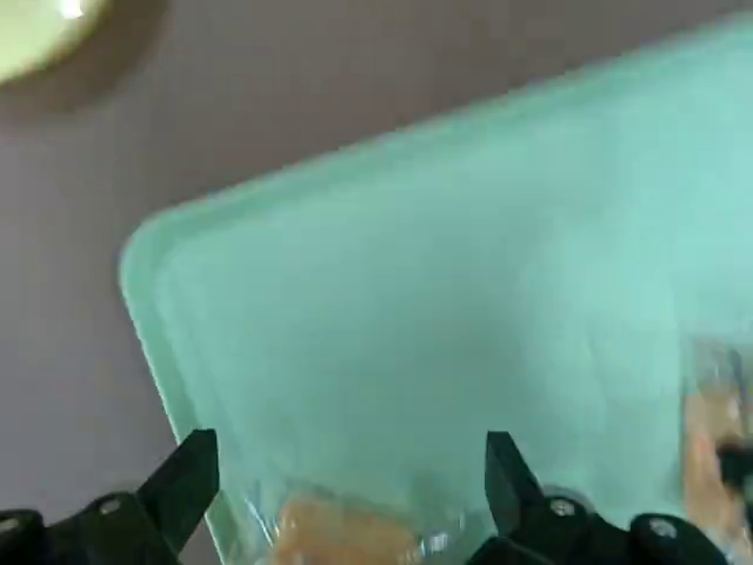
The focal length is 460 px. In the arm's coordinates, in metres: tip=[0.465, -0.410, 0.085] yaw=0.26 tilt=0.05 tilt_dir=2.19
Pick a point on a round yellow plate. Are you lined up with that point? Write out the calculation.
Round yellow plate: at (40, 30)
Spot straight below the gripper: (368, 373)
Offset right in the image ≈ -0.165 m
Offset up in the image ≈ 0.175 m
Image right, in the arm's axes = (cos(yaw), sin(yaw)) = (cos(0.26), sin(0.26)) = (0.966, 0.257)
Image up, in the arm's axes = (-sin(yaw), cos(yaw)) = (-0.257, 0.966)
Move = offset right × image right + offset up × image up = -0.165 × (0.966, 0.257) + 0.175 × (-0.257, 0.966) = (-0.204, 0.127) m
Target = tip + move = (0.465, -0.410) + (-0.204, 0.127) = (0.261, -0.283) m
Distance to move = √((-0.204)² + 0.127²) = 0.240 m
Lined up (within 0.02 m)? 0.240 ≥ 0.02, so no
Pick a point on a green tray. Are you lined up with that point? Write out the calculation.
Green tray: at (506, 264)
Spot straight below the gripper: (368, 373)
Offset right in the image ≈ 0.070 m
Offset up in the image ≈ 0.057 m
Image right, in the arm's axes = (cos(yaw), sin(yaw)) = (cos(0.26), sin(0.26)) = (0.966, 0.257)
Image up, in the arm's axes = (-sin(yaw), cos(yaw)) = (-0.257, 0.966)
Move = offset right × image right + offset up × image up = 0.070 × (0.966, 0.257) + 0.057 × (-0.257, 0.966) = (0.053, 0.073) m
Target = tip + move = (0.465, -0.410) + (0.053, 0.073) = (0.518, -0.337) m
Distance to move = √(0.053² + 0.073²) = 0.090 m
Lined up (within 0.02 m)? 0.090 ≥ 0.02, so no
